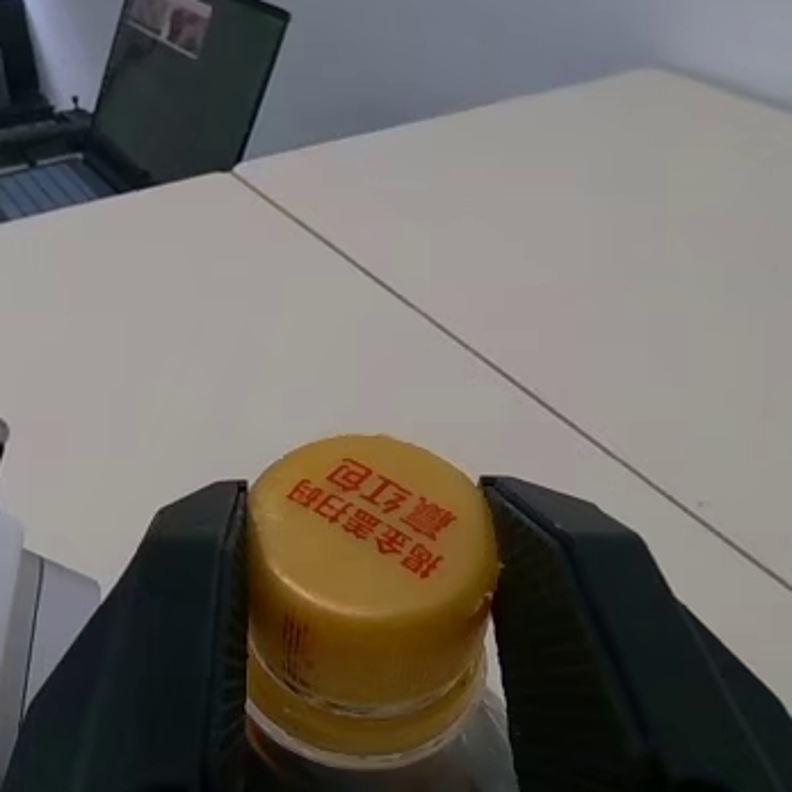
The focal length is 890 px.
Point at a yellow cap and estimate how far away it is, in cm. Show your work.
Position in the image: (370, 542)
Endpoints: (373, 437), (373, 754)
Size in the image = 754 - 437 = 317 px
Real size ≈ 3.3 cm
Distance = focal length * real size / size in the image = 890 * 3.3 / 317 = 9.3 cm
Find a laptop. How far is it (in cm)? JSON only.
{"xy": [195, 46], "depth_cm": 84.5}
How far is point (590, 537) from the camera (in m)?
0.079
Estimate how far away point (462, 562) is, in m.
0.086
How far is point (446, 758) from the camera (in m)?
0.099
